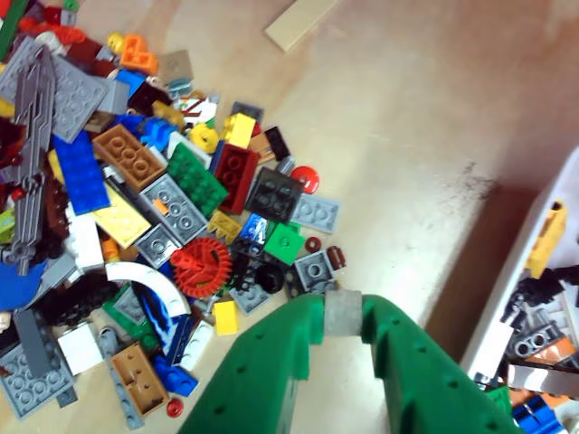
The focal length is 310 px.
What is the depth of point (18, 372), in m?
0.167
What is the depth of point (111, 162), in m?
0.163
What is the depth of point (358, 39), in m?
0.203
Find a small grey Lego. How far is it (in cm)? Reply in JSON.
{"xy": [341, 312], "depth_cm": 11.8}
